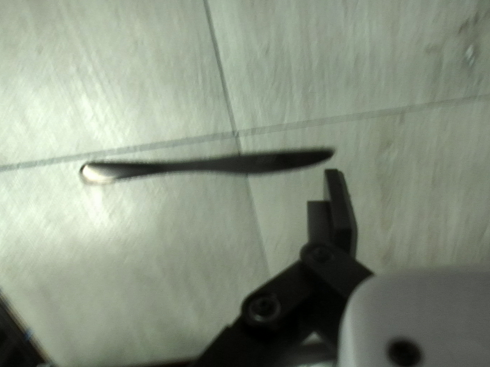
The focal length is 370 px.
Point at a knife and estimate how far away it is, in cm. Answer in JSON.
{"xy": [269, 163], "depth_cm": 35.9}
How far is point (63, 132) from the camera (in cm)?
33.4
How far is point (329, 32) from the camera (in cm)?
30.1
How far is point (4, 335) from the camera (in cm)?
46.0
